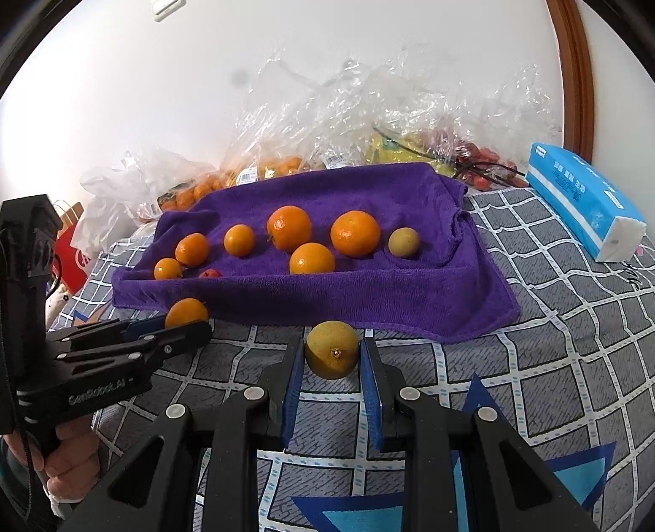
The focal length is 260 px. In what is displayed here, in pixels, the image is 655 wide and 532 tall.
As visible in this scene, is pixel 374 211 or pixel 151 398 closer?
pixel 151 398

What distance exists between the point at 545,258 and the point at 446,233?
10.4 centimetres

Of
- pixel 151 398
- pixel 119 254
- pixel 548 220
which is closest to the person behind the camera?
pixel 151 398

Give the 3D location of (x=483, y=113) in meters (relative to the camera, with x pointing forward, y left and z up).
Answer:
(0.314, -0.252, 0.254)

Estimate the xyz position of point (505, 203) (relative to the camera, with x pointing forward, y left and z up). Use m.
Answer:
(0.237, -0.200, 0.073)

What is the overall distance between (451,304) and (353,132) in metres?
0.312

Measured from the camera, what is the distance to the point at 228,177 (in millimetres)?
442

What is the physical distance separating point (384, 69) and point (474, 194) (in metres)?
0.194

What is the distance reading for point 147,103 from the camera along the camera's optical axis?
16.30 inches

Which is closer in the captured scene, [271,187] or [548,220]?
[548,220]

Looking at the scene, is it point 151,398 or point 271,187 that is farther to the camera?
point 271,187

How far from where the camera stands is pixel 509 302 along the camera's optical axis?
0.138m

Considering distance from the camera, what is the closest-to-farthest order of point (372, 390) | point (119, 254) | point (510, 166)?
point (372, 390), point (510, 166), point (119, 254)

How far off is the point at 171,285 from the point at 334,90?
1.240ft

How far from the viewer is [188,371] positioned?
0.163m

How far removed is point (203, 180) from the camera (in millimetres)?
466

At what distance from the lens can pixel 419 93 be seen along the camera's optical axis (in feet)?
0.880

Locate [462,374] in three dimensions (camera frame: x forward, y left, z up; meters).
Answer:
(0.117, -0.073, -0.058)

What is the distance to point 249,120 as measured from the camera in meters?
0.389

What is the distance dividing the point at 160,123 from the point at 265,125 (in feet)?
1.000

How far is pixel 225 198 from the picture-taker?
36.1 cm

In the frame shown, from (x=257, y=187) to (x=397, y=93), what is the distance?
0.780 ft

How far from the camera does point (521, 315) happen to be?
132mm
